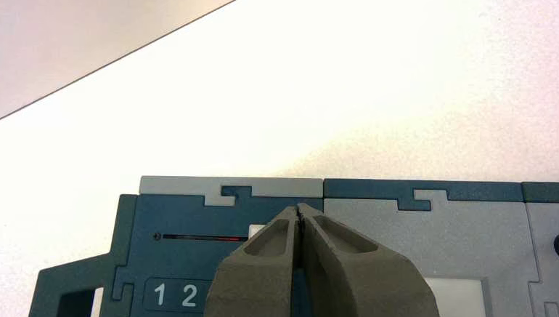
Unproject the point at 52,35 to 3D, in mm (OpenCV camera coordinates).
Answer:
(-189, -102, 259)

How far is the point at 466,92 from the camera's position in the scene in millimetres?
271

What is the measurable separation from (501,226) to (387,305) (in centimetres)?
11.8

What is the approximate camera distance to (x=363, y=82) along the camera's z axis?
0.282m

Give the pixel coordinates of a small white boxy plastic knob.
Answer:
(256, 229)

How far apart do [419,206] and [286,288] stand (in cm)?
11.0

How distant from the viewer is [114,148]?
279mm

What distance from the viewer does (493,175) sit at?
9.70 inches

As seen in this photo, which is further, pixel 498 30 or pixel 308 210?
pixel 498 30

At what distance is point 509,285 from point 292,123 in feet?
0.604

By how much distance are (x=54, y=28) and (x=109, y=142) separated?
0.329 feet

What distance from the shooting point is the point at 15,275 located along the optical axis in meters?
0.250

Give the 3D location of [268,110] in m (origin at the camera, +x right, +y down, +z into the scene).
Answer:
(-0.010, -0.043, 0.280)

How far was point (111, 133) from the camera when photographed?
28.5 centimetres

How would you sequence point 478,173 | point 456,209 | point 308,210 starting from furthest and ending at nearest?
point 478,173, point 456,209, point 308,210

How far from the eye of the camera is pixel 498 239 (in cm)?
15.1

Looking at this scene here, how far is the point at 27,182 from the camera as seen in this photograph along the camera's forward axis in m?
0.276

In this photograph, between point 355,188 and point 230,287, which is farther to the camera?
point 355,188
